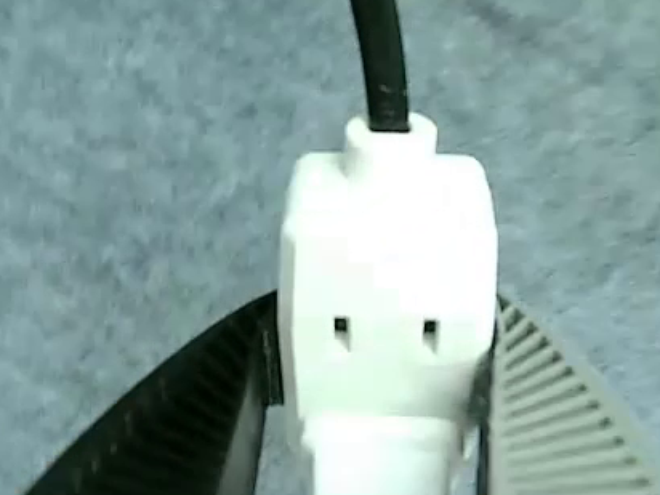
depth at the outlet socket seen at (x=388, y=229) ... 11 centimeters
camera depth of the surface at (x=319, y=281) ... 11 centimeters
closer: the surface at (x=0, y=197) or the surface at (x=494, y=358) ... the surface at (x=494, y=358)
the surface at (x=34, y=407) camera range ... 21 centimeters
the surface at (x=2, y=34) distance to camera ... 16 centimeters
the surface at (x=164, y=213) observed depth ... 18 centimeters
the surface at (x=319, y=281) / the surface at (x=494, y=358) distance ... 3 centimeters
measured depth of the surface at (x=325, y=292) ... 11 centimeters
